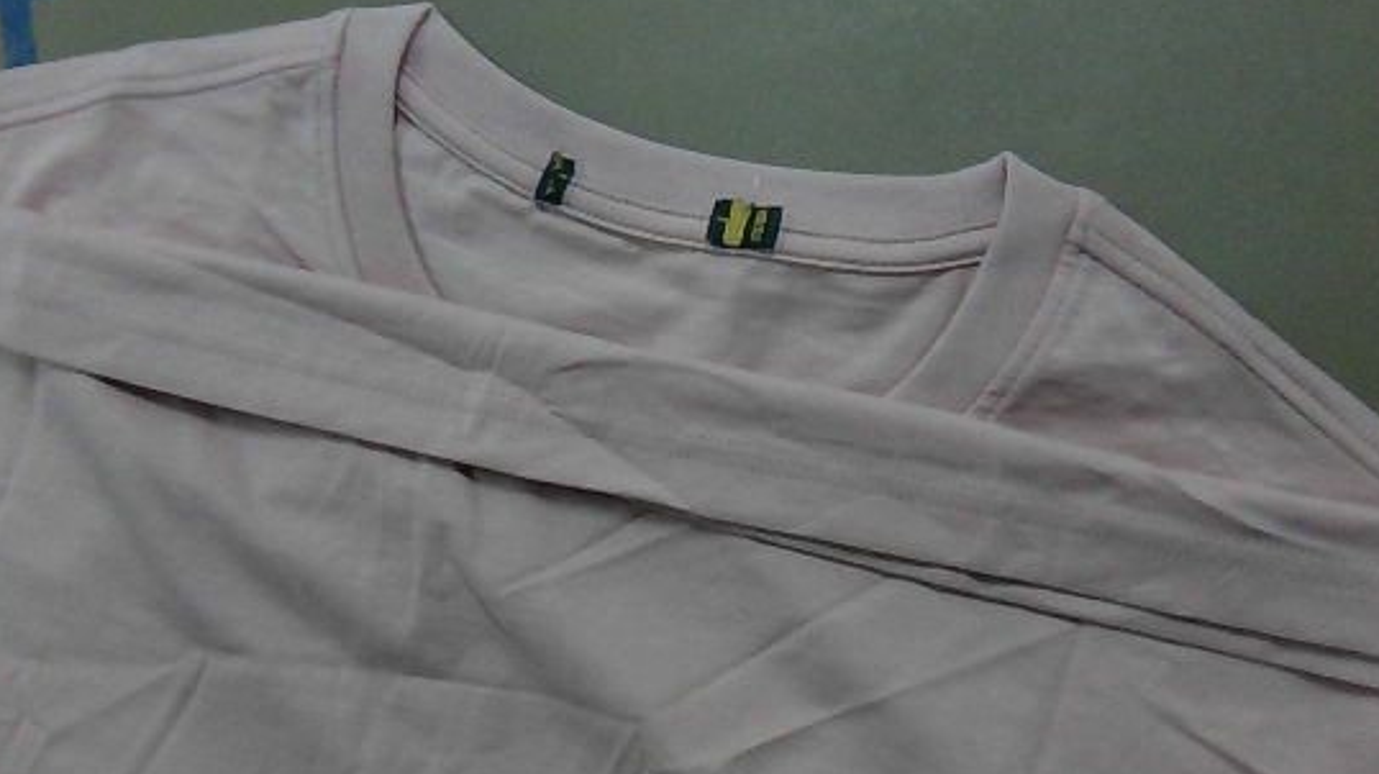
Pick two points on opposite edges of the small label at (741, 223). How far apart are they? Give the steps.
Actual size ≈ 1.6 cm
Endpoints: (711, 221), (777, 226)
Size in the image = sqrt((777 - 711)^2 + (226 - 221)^2) = 66 px
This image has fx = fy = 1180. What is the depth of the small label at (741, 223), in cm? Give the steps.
Depth = focal length * actual size / size in the image = 1180 * 1.6 / 66 = 28.6 cm
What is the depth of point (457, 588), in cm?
29.6
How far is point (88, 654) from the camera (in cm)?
30.9
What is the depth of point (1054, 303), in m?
0.28
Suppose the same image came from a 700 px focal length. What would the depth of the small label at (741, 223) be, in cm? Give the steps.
Depth = focal length * actual size / size in the image = 700 * 1.6 / 66 = 17.0 cm
